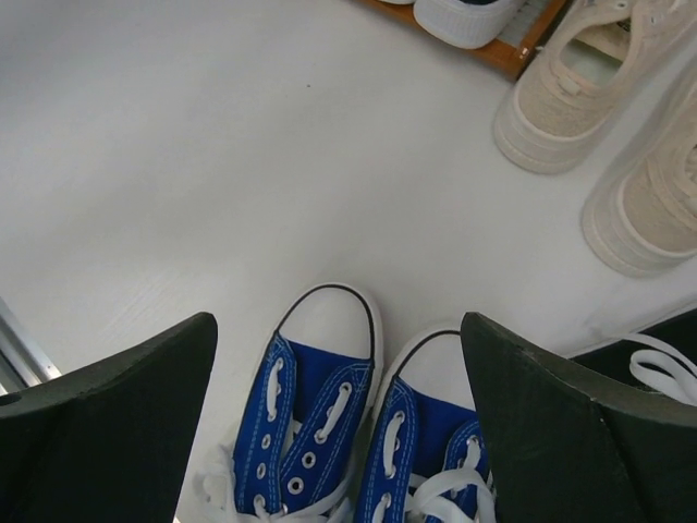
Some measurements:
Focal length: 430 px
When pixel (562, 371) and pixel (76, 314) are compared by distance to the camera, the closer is pixel (562, 371).
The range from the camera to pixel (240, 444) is 11.7 in.
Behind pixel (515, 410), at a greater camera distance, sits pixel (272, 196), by 10.7 in.
